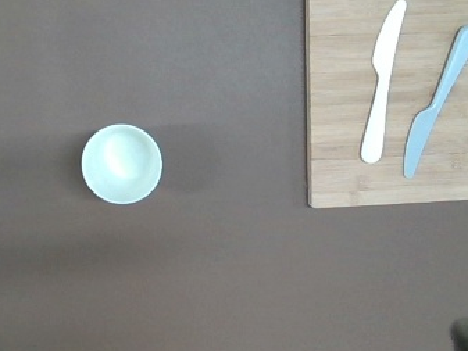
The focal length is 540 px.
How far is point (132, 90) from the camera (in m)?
0.578
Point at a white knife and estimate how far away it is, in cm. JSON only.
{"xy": [385, 45], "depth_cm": 56.9}
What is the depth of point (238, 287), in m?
0.623
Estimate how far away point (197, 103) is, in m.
0.584
